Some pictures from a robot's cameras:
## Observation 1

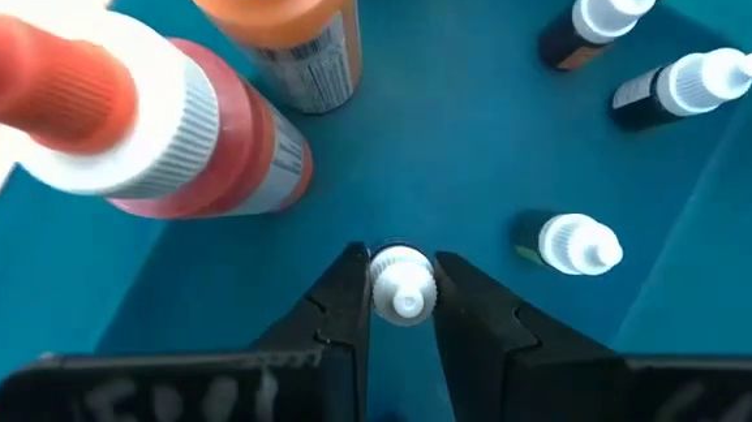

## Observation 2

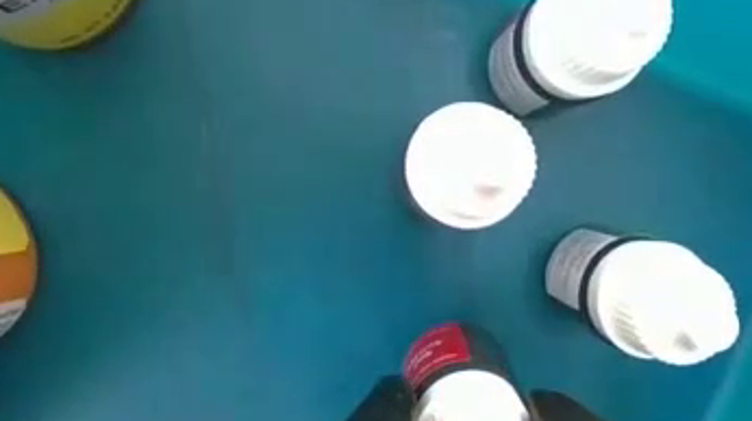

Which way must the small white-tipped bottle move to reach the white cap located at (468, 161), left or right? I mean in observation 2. Left
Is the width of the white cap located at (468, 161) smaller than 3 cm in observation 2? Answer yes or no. Yes
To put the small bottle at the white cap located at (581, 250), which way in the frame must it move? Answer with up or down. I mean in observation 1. Down
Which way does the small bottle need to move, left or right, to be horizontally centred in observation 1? Left
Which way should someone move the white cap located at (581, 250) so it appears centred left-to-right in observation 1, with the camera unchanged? Left
